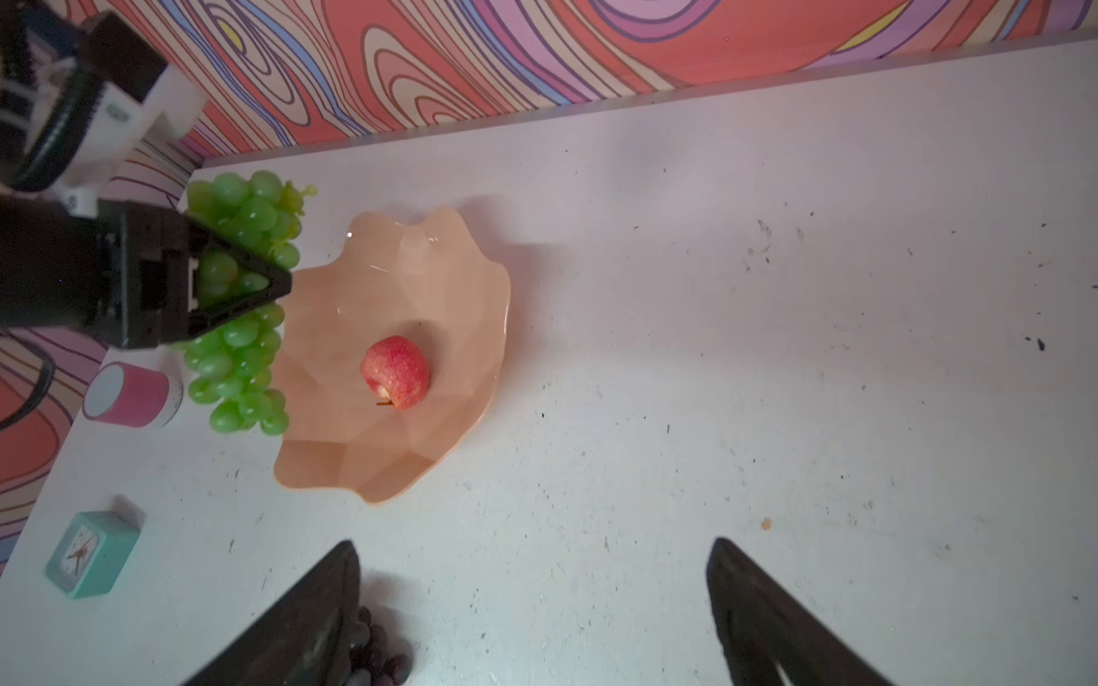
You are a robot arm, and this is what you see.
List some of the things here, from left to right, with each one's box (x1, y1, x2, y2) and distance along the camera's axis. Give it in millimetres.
teal cube clock: [45, 511, 139, 599], 382 mm
pink cylindrical container: [83, 362, 182, 428], 406 mm
orange bowl: [272, 208, 511, 504], 389 mm
red apple: [361, 336, 430, 409], 323 mm

